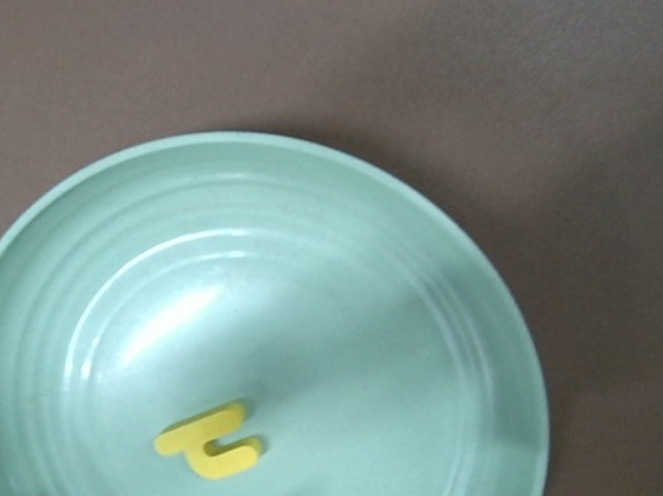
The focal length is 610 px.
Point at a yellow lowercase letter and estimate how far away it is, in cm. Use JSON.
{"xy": [211, 440], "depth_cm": 22.2}
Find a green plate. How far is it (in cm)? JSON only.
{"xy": [454, 281], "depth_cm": 19.0}
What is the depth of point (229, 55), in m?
0.201
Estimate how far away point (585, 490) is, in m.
0.216
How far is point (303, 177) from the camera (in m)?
0.189
